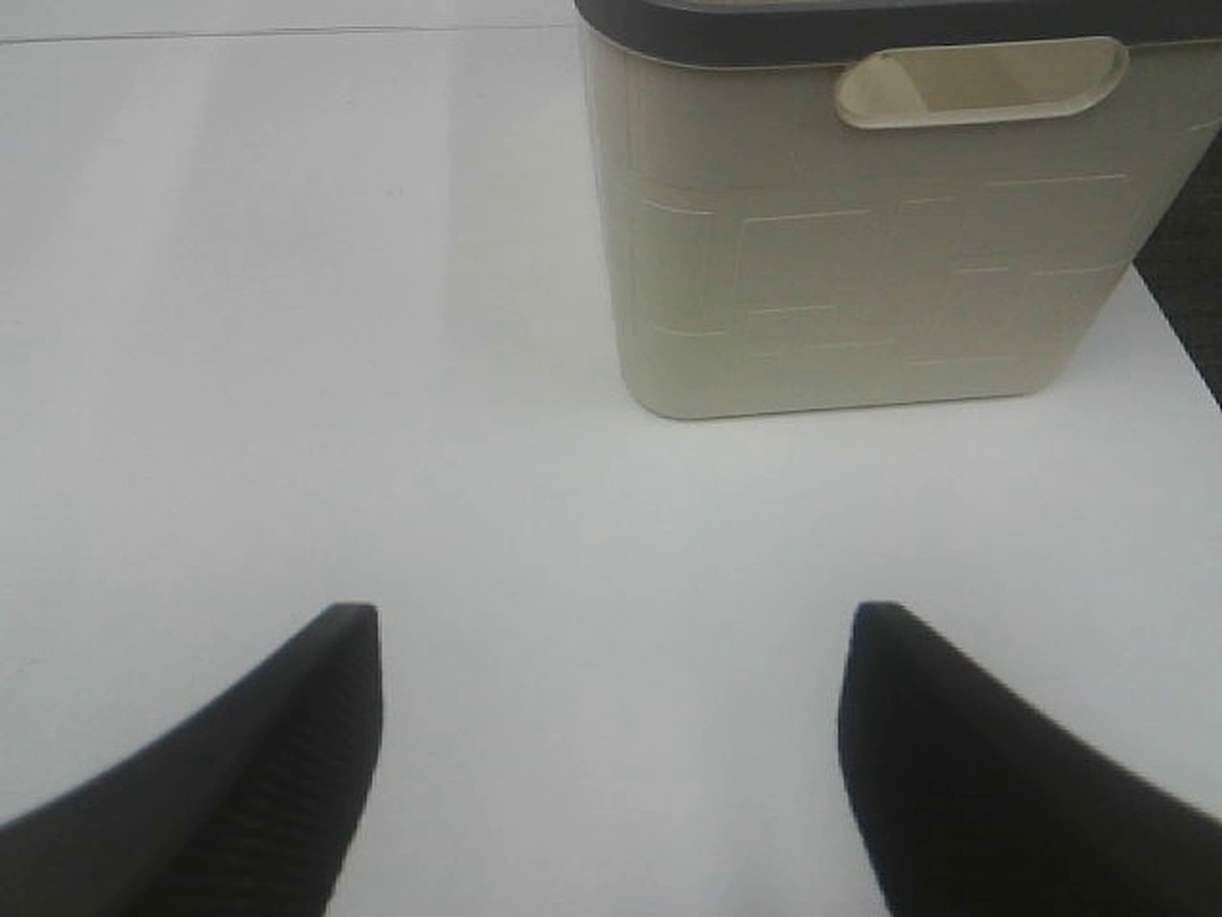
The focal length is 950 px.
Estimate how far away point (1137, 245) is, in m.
0.372
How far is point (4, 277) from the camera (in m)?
0.526
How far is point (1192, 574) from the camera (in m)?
0.410
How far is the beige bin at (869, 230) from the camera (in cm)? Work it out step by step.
True size ~ 20.9 cm
Opposite edges: (600, 210), (1165, 210)
Size in pixels = 1165 - 600 = 565 px
Distance = focal length * true size / size in pixels = 950 * 20.9 / 565 = 35.1 cm
